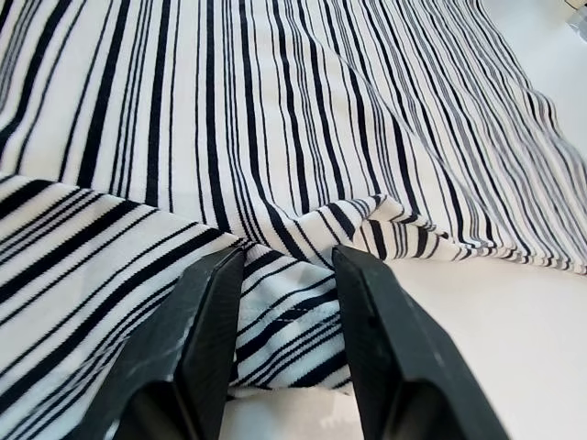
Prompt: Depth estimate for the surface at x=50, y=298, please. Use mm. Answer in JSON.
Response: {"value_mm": 77}

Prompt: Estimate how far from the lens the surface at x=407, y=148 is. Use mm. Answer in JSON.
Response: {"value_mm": 158}

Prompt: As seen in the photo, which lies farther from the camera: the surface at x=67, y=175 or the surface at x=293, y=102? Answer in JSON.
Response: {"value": "surface at x=293, y=102"}

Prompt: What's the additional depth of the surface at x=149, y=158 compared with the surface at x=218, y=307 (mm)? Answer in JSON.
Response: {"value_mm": 32}

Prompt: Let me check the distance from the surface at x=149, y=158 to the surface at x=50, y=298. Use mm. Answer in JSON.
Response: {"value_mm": 55}

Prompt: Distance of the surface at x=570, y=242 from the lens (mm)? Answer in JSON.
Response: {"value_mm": 182}

